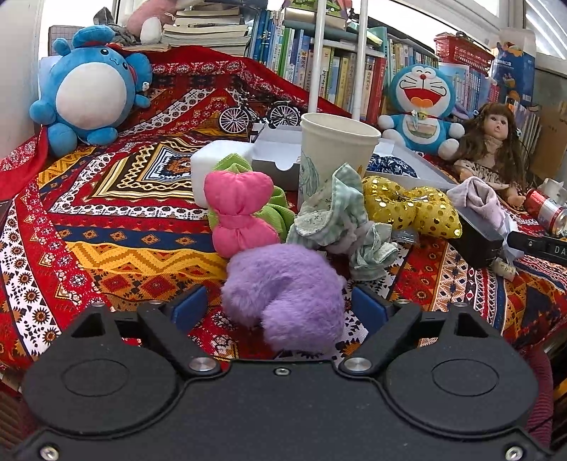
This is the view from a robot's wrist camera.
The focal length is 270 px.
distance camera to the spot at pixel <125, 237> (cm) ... 19.9
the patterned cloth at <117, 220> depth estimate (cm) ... 21.7
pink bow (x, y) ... <239, 212>
